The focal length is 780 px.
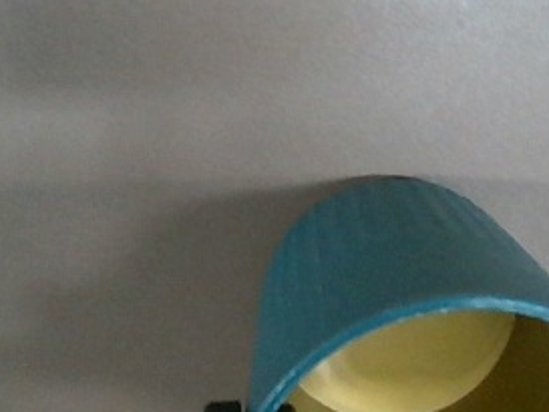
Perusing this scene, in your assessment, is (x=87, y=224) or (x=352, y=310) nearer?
(x=352, y=310)

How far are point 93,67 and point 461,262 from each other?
11.4 cm

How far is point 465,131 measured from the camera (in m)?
0.21

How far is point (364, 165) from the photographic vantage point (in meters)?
0.22

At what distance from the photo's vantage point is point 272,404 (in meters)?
0.14

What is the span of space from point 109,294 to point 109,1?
3.31 inches

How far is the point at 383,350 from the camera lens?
235 mm

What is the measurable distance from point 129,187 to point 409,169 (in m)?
0.08

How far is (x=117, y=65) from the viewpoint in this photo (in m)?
0.21

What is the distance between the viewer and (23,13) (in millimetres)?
208

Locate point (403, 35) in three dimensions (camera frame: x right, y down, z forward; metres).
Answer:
(0.035, -0.046, 0.205)

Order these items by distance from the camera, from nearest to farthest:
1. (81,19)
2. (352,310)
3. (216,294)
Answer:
1. (352,310)
2. (81,19)
3. (216,294)

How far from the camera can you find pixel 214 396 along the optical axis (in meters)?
0.24

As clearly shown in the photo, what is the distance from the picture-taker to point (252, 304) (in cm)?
23.0

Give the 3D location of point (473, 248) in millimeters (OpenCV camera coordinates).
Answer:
(44, 9, 170)

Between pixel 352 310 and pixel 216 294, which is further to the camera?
pixel 216 294

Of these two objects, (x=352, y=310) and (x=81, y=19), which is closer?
(x=352, y=310)

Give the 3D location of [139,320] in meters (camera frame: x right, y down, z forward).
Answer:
(-0.039, 0.033, 0.232)

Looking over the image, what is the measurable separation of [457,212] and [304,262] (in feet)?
0.14

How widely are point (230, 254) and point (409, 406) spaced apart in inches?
2.90

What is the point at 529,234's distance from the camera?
0.721 ft

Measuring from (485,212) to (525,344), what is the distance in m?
0.04

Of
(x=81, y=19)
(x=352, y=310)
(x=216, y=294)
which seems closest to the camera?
(x=352, y=310)
